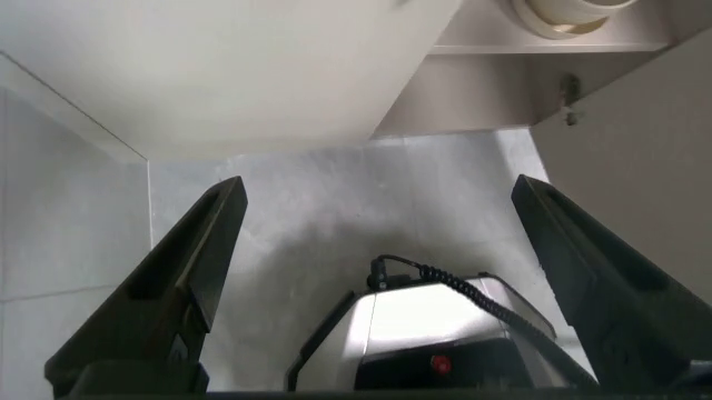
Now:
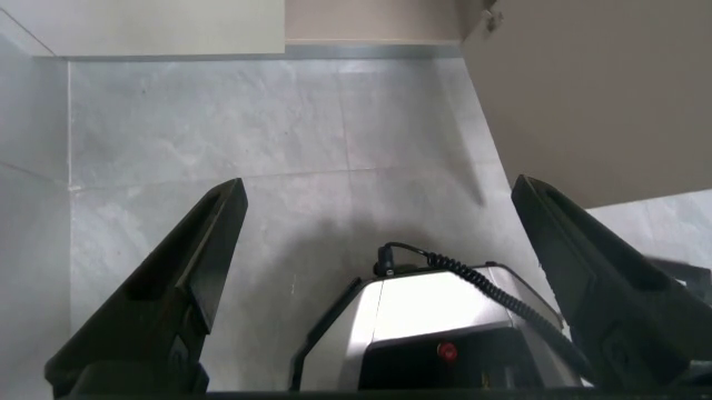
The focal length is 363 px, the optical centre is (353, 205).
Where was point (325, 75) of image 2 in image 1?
[393, 153]
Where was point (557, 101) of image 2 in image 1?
[650, 209]
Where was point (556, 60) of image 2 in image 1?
[652, 173]
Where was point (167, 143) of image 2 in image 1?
[245, 232]
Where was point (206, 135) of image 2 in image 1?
[282, 221]
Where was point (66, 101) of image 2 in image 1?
[146, 196]
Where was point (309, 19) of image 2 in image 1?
[393, 114]
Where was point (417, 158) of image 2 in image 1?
[484, 233]
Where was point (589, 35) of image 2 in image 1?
[695, 160]
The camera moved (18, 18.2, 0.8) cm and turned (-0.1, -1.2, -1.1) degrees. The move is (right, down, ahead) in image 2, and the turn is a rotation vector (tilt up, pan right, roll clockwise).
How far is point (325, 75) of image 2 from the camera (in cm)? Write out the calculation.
In image 1: (393, 153)
Lens distortion: small
Corrected for the turn = (393, 153) rotated by (0.1, 1.2, 1.1) degrees = (402, 153)
Shift in y = 153 - 75 = 78 px
Pixels from centre = 153 - 205 = -52 px
Depth = (focal length × move down - pixels from centre × move ahead) / shift = (363 × 18.2 - (-52) × 0.8) / 78 = (6606.6 - (-41.6)) / 78 = 6648.2 / 78 = 85.2 cm
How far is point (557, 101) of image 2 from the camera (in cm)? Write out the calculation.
In image 1: (650, 209)
Lens distortion: small
Corrected for the turn = (650, 209) rotated by (0.1, 1.2, 1.1) degrees = (663, 214)
Shift in y = 214 - 101 = 113 px
Pixels from centre = 214 - 205 = 9 px
Depth = (focal length × move down - pixels from centre × move ahead) / shift = (363 × 18.2 - 9 × 0.8) / 113 = (6606.6 - 7.2) / 113 = 6599.4 / 113 = 58.4 cm
